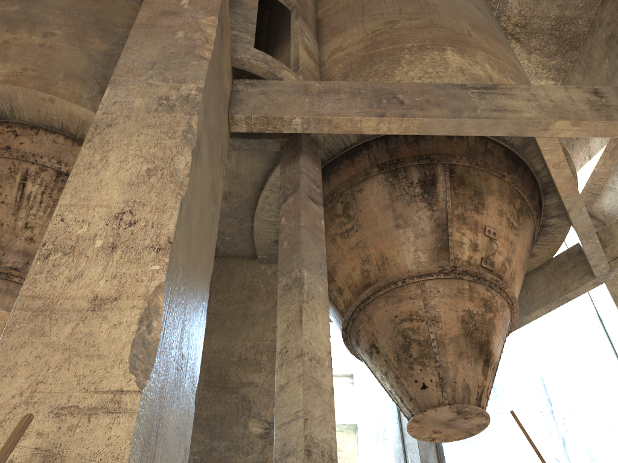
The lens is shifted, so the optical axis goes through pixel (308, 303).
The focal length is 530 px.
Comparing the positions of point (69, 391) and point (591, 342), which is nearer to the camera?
point (69, 391)

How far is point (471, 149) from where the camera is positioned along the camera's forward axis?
18.8ft

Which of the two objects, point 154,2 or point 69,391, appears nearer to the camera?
point 69,391

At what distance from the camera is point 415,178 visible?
5.61 meters

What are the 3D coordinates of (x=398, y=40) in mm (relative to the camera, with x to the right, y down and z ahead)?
(1038, -3042, 6140)

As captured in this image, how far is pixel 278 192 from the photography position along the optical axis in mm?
6369

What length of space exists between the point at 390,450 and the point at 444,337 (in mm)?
41283

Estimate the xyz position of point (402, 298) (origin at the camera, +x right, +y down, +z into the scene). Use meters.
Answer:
(0.96, -0.05, 5.41)

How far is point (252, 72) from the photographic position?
17.1 ft

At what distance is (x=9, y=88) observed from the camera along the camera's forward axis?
208 inches

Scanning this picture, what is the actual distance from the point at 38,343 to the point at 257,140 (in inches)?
162

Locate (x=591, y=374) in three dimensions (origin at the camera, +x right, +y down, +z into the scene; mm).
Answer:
(25317, 6372, 47591)

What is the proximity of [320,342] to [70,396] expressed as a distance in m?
2.29

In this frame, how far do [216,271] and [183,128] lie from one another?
4.09 m

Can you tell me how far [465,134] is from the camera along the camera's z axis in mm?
5060

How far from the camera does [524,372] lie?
163ft

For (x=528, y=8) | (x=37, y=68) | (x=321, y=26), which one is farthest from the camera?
(x=528, y=8)

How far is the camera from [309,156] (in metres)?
5.53

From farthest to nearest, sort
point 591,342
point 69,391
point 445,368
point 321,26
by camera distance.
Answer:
point 591,342 > point 321,26 > point 445,368 > point 69,391

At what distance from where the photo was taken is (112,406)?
2.01 meters

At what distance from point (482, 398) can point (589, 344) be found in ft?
78.3

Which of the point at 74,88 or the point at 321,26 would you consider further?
the point at 321,26

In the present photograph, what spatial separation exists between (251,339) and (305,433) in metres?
3.12
